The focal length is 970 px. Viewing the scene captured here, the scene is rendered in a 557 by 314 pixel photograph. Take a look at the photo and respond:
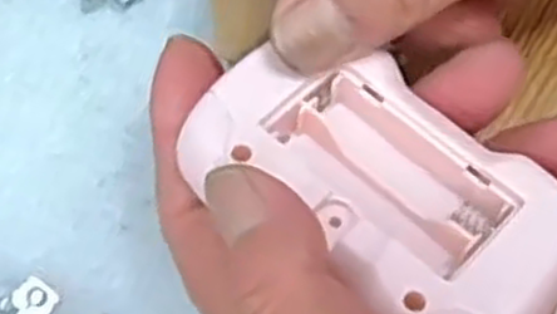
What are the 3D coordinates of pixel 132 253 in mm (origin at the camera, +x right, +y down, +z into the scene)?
(-40, 26, 267)

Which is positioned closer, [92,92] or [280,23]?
[280,23]

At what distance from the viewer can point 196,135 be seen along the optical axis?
211 millimetres

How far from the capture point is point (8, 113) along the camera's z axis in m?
0.281

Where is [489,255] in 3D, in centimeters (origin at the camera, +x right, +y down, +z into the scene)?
(4.3, 2.0, 19.5)

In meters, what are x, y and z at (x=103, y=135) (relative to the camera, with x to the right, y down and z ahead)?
(-0.049, -0.006, 0.277)

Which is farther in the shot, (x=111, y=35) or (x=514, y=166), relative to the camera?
(x=111, y=35)

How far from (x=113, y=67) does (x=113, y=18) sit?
0.049 ft

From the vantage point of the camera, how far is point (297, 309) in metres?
0.178

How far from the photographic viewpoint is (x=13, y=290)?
264mm

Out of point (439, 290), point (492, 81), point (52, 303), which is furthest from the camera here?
point (52, 303)

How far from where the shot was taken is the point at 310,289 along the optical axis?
18.0 cm

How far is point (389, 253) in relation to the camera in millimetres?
196

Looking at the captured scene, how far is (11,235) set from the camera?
0.269 meters

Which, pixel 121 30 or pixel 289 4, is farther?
pixel 121 30

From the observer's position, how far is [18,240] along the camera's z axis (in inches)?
10.57

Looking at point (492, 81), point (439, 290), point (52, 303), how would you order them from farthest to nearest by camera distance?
point (52, 303)
point (492, 81)
point (439, 290)

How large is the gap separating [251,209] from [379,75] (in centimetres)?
4.8

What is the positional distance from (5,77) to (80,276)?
0.064m

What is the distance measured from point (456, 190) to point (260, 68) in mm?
51

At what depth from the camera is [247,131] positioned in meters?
0.209
